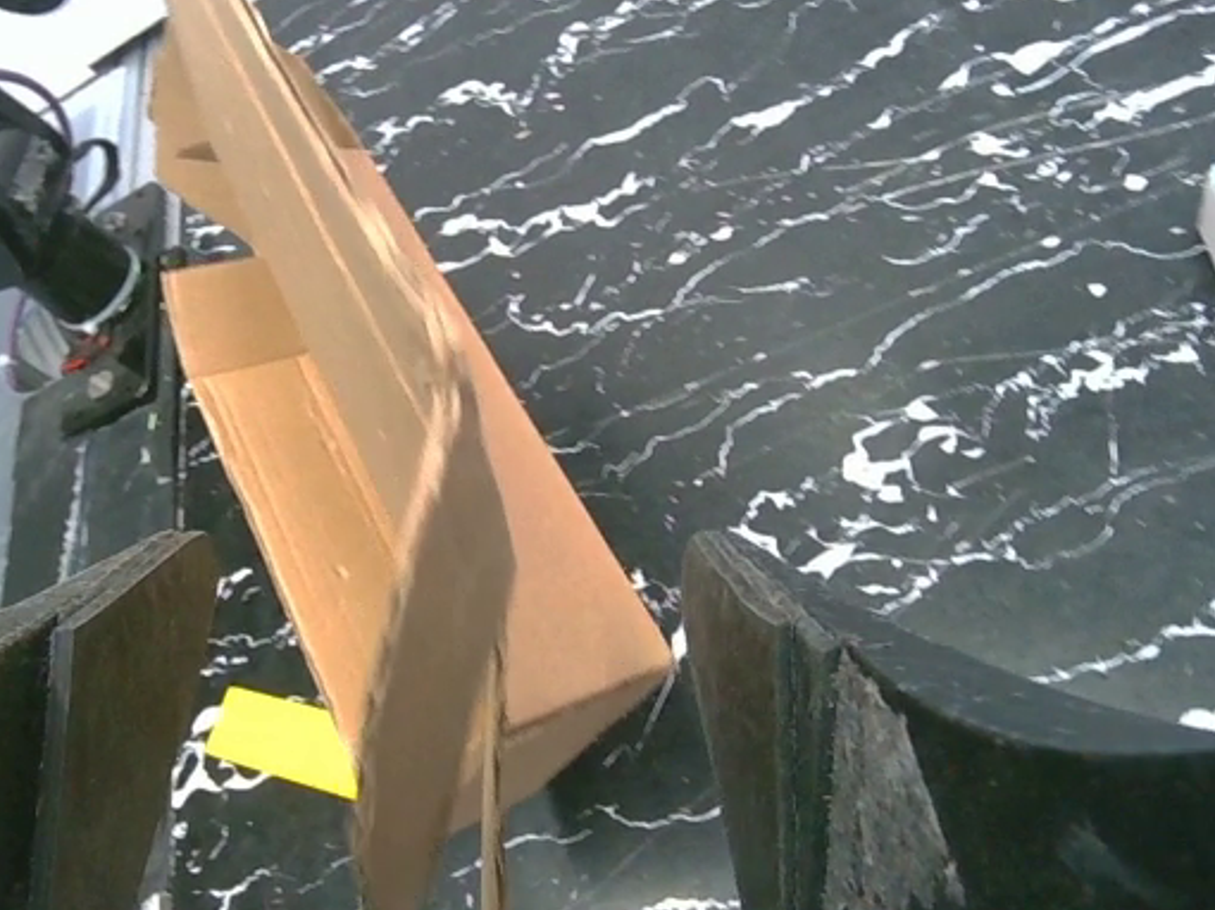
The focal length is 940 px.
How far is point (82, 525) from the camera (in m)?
0.523
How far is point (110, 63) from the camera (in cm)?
79.9
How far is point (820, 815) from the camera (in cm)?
8.9
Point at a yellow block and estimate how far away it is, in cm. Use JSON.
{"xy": [287, 739], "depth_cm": 37.3}
